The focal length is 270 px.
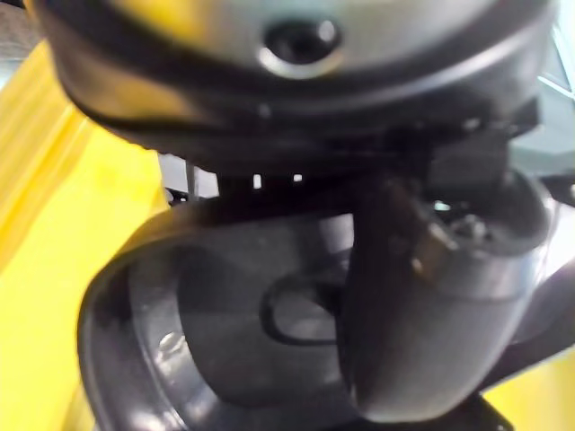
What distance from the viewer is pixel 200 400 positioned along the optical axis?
0.119m

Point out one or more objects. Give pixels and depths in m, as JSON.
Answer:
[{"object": "shell", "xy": [225, 332], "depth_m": 0.108}]

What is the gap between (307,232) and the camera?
0.276 feet

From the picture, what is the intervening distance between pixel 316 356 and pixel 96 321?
0.080 meters

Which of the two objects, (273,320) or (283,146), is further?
(273,320)

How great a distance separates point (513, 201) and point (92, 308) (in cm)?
10.7

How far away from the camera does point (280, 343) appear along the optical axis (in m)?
0.110

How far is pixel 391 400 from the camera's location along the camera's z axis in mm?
68

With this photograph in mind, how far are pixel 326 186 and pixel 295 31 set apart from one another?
0.039 meters

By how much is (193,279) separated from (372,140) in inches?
2.99

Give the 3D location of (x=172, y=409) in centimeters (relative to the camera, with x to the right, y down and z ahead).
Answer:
(-5.3, 7.6, 11.3)

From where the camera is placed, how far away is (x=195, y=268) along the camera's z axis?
0.305 ft

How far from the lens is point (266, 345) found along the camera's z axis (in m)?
0.111

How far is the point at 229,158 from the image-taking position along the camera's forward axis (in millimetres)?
63

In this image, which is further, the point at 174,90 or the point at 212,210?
the point at 212,210

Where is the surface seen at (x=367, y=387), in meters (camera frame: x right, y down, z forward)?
(0.018, 0.041, 0.070)

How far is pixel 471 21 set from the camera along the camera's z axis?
0.040 metres

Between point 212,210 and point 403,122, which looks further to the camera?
point 212,210
